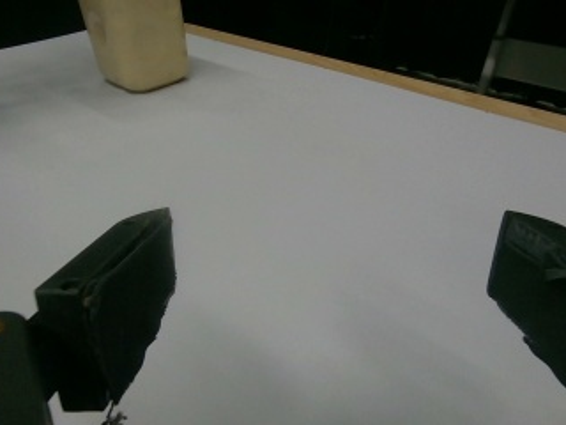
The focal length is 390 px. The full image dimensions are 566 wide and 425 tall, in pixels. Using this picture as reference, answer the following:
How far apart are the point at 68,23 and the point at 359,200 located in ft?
2.21

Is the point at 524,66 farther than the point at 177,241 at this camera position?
Yes

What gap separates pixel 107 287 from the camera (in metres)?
0.07

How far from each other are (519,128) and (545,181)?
92mm

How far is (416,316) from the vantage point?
0.20 meters

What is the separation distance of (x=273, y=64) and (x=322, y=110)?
0.14m

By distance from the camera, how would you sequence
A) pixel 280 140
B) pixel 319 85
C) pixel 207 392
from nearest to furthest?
pixel 207 392 < pixel 280 140 < pixel 319 85

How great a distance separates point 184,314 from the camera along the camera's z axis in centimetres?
20.3

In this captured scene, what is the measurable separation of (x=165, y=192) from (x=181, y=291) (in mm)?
96

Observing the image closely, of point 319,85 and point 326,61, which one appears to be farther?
point 326,61

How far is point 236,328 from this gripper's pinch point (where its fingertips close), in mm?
106

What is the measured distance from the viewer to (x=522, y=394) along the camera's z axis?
168 millimetres

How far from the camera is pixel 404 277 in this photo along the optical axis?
221 millimetres

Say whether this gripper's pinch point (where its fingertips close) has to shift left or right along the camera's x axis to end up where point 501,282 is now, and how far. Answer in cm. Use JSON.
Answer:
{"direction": "right", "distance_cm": 3.9}

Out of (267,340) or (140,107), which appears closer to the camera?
(267,340)

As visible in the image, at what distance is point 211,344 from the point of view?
190mm

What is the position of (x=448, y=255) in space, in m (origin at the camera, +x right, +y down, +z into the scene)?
(0.102, 0.027, 0.234)

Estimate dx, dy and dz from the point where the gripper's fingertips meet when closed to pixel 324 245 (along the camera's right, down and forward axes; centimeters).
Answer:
(1.4, 1.4, 13.0)

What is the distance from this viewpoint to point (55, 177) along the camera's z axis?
0.988ft

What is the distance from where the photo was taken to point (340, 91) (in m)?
0.43

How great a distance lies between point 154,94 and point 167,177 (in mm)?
166

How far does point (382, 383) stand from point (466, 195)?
6.57 inches

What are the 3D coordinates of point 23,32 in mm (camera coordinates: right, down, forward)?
(-422, -293, 633)

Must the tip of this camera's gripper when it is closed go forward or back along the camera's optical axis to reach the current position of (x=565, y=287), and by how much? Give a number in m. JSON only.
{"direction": "back", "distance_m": 0.043}

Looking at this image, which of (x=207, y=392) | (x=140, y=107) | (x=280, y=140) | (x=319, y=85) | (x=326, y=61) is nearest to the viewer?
(x=207, y=392)

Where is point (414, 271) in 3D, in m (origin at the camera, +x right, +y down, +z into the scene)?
(0.078, 0.035, 0.224)

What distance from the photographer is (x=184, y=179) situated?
0.975 ft
